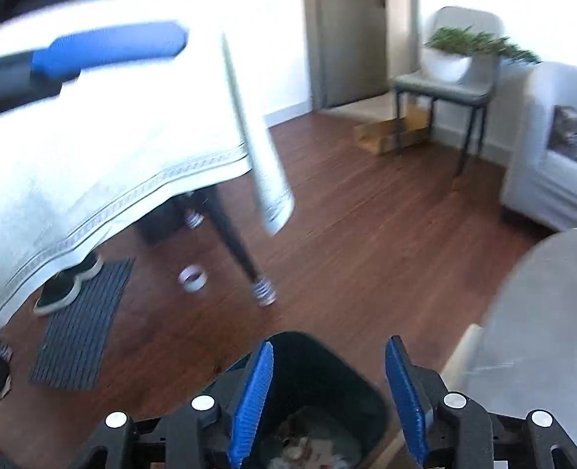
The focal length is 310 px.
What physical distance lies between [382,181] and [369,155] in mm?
279

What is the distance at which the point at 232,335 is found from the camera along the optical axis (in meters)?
0.784

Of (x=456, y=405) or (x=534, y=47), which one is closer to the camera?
(x=456, y=405)

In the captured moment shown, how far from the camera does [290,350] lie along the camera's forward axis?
453mm

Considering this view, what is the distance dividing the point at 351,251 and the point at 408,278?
0.689 ft

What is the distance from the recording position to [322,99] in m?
2.208

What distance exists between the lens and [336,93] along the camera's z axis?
88.41 inches

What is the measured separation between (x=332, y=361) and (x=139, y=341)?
2.203 feet

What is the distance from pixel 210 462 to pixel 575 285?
249 mm

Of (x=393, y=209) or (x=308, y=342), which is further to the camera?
(x=393, y=209)

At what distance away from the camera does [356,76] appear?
2.262 meters

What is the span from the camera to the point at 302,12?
69.55 inches

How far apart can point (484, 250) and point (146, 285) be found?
1.179 m

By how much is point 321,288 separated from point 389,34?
2.506 m

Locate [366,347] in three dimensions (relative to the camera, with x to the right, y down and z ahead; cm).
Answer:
(18.7, 27.6, 68.9)

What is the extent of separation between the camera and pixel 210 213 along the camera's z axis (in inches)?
25.77

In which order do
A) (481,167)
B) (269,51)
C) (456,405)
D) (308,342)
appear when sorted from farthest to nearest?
(269,51) → (481,167) → (308,342) → (456,405)

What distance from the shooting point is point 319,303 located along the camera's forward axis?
821mm

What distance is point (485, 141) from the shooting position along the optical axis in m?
1.318

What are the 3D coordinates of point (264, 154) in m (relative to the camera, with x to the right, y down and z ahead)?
(-0.045, -0.141, 0.523)

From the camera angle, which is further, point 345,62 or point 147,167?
point 345,62

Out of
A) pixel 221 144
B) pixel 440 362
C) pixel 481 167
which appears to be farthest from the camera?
pixel 481 167

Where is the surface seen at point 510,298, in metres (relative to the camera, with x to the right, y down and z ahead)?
(0.141, 0.039, 0.153)
